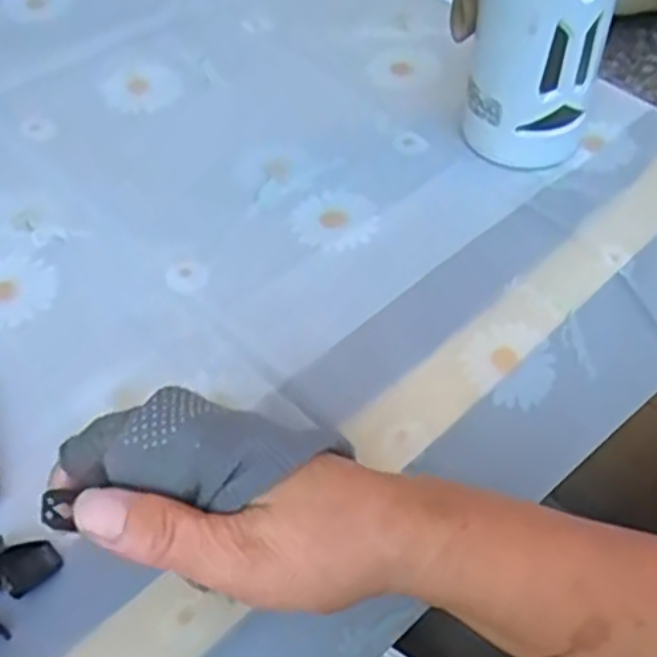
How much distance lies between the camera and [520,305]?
1.373ft

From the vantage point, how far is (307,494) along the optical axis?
10.41 inches

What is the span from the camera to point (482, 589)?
0.905ft

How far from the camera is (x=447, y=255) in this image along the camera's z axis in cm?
44.7

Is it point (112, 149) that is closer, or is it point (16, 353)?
point (16, 353)

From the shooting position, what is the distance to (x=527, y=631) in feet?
0.921

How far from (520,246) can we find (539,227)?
0.018m

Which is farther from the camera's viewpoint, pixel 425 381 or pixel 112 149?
pixel 112 149

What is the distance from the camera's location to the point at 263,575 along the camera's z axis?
255 mm

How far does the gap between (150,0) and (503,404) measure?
1.305 feet

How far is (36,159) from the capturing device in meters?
0.499

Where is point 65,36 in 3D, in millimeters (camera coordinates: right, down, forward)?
(-171, -189, 589)

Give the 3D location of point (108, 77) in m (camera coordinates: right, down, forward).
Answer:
(-0.136, -0.154, 0.554)

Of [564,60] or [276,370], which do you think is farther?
[564,60]

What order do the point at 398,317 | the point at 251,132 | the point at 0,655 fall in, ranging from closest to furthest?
the point at 0,655
the point at 398,317
the point at 251,132

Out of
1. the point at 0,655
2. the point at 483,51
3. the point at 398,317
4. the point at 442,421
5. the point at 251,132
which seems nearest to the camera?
the point at 0,655

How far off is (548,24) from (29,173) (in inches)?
11.49

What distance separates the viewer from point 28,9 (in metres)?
0.609

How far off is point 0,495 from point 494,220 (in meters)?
0.286

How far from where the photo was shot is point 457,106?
522 mm

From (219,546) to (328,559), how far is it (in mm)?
34

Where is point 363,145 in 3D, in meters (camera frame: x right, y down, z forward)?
(0.022, -0.107, 0.510)

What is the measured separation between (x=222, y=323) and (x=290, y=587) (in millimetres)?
187
